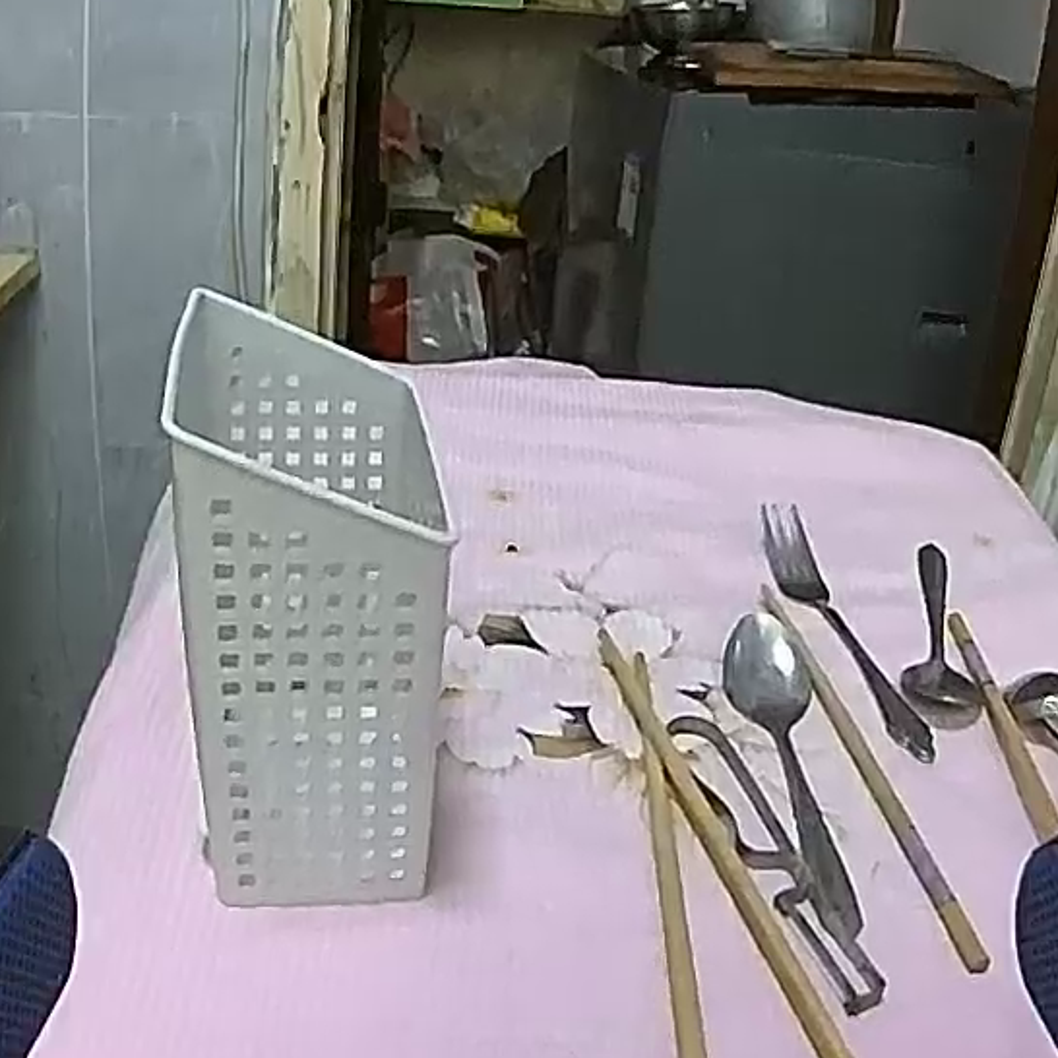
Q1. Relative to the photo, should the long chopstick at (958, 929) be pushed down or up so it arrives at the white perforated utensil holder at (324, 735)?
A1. up

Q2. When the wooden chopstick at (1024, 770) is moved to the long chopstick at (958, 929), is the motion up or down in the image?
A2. down

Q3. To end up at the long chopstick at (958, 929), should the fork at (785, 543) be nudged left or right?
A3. right

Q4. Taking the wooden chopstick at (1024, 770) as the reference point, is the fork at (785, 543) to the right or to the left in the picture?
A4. left

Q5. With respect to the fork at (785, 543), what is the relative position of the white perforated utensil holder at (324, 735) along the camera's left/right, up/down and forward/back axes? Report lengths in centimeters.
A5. left 18.5, then down 4.7, then back 26.9

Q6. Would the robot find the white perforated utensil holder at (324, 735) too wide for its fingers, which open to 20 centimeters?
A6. No.

